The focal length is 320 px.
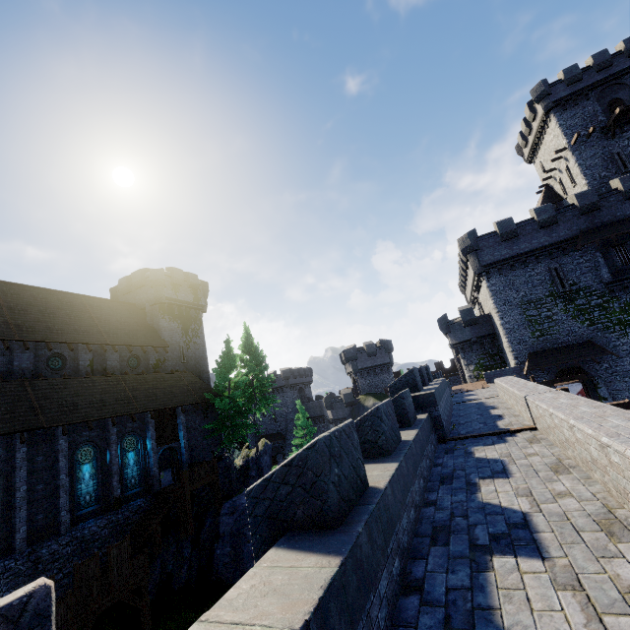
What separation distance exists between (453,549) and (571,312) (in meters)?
29.3

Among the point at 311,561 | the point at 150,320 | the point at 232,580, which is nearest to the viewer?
the point at 311,561

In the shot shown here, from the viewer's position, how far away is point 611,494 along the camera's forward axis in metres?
5.02

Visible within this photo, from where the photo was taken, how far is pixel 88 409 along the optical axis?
20875mm

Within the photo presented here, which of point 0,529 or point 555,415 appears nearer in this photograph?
point 555,415

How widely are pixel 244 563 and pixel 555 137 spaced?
5060cm

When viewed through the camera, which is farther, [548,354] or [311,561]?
[548,354]

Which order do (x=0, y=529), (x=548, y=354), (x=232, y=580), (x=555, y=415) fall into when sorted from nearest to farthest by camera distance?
(x=555, y=415), (x=0, y=529), (x=232, y=580), (x=548, y=354)

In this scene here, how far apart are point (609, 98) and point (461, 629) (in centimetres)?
4732

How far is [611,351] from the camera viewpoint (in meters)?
24.2

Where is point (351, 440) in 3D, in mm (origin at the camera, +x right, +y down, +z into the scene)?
(542, 1841, 4621)

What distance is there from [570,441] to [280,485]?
6.25 m

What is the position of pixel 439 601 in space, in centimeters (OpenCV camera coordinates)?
(142, 326, 358)

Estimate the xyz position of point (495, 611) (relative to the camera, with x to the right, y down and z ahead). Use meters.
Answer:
(1.87, 3.08, 3.27)

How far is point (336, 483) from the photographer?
12.4 feet

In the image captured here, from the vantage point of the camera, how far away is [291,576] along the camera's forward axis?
279cm

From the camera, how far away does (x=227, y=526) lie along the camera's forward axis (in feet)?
77.6

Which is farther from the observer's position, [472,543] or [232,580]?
[232,580]

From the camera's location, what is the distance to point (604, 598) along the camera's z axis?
3.13 m

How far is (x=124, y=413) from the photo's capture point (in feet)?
73.6

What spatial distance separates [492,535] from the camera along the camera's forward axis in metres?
4.69

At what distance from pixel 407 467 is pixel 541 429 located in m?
5.81

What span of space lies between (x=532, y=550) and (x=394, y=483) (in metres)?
1.84
